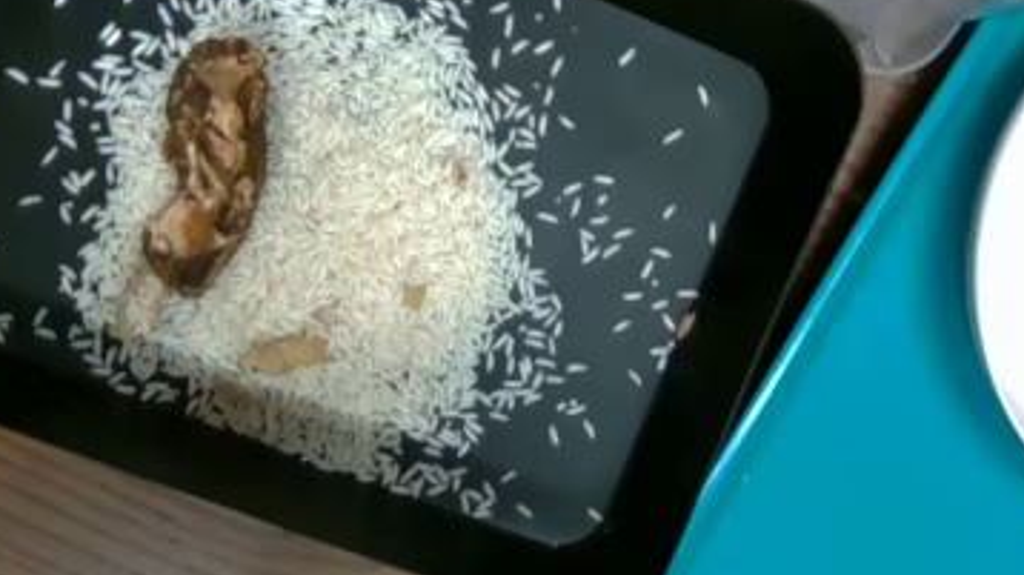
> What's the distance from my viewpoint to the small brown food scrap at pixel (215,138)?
around 25.6 cm
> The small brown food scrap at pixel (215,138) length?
around 7.3 cm
